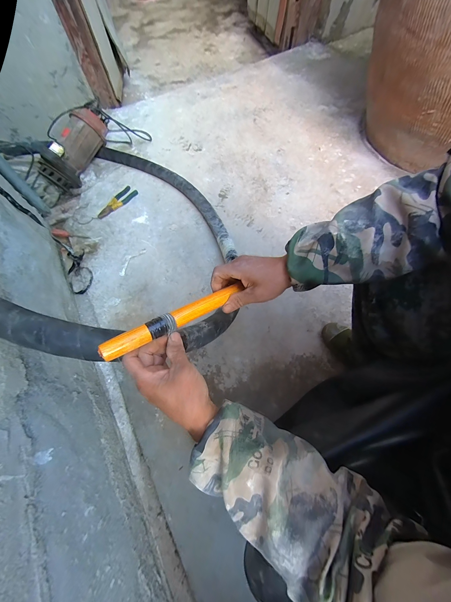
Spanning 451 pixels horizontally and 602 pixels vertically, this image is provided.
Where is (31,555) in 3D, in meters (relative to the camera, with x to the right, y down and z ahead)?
(-0.253, 0.331, 0.307)

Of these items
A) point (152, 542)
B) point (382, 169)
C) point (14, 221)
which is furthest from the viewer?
point (382, 169)

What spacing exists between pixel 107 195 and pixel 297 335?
3.132ft

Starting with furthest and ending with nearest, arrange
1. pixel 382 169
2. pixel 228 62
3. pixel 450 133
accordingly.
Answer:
pixel 228 62 → pixel 382 169 → pixel 450 133

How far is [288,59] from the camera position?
1.345m

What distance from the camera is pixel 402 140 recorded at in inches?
35.52

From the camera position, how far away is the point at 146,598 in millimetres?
457

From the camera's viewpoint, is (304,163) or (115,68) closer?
(304,163)

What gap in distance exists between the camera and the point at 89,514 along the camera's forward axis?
424 mm

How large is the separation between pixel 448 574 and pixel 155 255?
908 millimetres

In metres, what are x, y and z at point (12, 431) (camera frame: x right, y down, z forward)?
(-0.329, 0.201, 0.364)

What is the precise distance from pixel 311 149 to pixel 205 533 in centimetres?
146.1

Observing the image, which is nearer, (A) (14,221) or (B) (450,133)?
(A) (14,221)

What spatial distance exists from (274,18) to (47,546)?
7.879 feet

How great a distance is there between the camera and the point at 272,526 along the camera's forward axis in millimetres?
240

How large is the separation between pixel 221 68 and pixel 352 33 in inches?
34.12

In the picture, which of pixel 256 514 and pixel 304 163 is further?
pixel 304 163

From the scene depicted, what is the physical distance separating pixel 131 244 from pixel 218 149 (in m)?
0.627

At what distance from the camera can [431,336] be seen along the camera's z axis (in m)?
0.368

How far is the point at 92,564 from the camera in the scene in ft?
1.250

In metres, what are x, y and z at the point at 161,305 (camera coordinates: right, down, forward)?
(-0.216, 0.014, 0.799)

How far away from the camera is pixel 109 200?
99.8cm

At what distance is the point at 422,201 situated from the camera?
0.273 m
